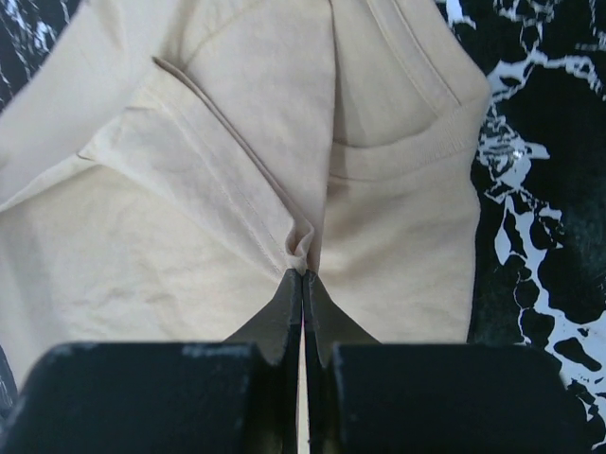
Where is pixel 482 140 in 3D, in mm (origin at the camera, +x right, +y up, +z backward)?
(76, 39, -159)

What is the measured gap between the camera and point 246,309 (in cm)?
25.3

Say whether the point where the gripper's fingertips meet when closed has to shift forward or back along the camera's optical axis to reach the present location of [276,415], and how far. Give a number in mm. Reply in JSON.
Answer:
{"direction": "back", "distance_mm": 95}

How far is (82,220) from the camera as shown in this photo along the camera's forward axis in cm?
34.0

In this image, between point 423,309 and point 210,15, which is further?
point 210,15

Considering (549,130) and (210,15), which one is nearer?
(549,130)

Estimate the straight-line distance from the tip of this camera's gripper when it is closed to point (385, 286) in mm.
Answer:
63

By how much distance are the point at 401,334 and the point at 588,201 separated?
104 mm

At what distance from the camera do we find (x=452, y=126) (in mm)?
161

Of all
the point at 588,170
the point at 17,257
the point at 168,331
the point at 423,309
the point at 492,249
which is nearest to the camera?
the point at 588,170

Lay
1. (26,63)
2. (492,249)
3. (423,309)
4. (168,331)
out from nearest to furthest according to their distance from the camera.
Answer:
(492,249) → (423,309) → (168,331) → (26,63)

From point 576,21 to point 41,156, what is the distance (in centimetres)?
41.6

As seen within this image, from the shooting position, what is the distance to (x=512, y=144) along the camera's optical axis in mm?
153

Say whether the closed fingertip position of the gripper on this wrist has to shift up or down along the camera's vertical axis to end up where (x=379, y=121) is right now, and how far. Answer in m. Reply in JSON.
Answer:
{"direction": "up", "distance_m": 0.072}

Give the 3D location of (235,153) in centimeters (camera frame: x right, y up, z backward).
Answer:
(-4.5, 4.8, -23.1)

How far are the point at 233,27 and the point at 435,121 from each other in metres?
0.127

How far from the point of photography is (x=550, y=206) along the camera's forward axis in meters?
0.151

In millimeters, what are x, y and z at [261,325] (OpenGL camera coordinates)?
(-11, -23, -91)

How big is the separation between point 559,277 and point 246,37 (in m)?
0.197

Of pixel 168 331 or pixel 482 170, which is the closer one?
pixel 482 170

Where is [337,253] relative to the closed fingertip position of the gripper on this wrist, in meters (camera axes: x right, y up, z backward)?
(0.018, 0.007, -0.053)

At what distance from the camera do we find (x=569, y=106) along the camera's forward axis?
141 millimetres

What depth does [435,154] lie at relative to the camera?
0.166m

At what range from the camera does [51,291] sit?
1.332 feet

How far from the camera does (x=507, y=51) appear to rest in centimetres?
14.8

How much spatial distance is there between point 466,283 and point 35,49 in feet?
1.301

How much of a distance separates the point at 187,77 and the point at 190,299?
0.514ft
